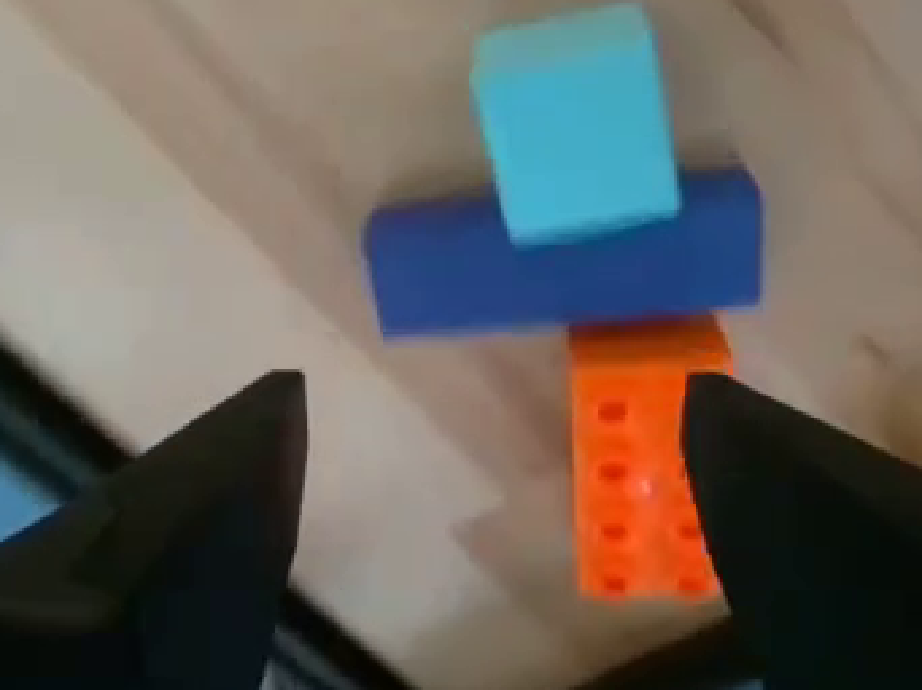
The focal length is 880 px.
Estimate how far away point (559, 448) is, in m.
0.199
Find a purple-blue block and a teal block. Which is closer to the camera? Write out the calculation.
Purple-blue block: at (459, 284), depth ≈ 16.7 cm
Teal block: at (567, 68), depth ≈ 13.7 cm
Compare the depths: 13.7 < 16.7
Closer to the camera: teal block
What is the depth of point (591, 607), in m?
0.221
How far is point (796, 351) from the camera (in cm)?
18.0
